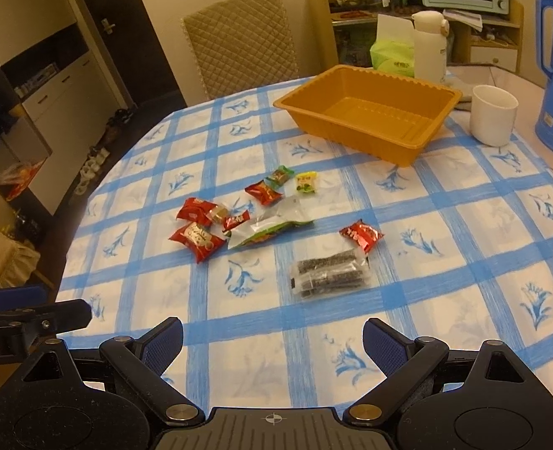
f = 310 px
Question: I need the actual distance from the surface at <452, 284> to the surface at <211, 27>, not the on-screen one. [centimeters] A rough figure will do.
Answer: About 127cm, straight-line.

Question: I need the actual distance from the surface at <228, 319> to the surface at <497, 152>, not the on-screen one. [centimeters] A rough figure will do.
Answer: About 49cm, straight-line.

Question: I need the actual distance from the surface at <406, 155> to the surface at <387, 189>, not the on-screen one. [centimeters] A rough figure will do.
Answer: About 6cm, straight-line.

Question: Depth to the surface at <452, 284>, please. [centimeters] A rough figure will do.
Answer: About 30cm from the camera.

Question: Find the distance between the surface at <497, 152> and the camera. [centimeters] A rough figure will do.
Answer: The depth is 42cm.

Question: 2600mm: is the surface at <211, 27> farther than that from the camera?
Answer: No

